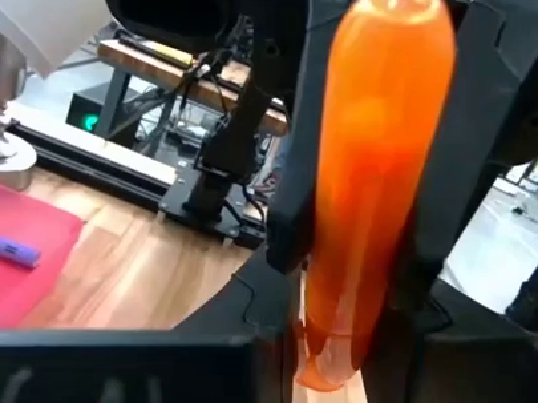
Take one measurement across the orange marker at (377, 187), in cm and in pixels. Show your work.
True size ~ 1.3 cm
Opposite edges: (317, 176), (415, 194)
Apparent size = sqrt((415 - 317)**2 + (194 - 176)**2) = 100 px
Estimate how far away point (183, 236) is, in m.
0.63
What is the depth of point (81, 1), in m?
0.43
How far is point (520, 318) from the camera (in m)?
0.74
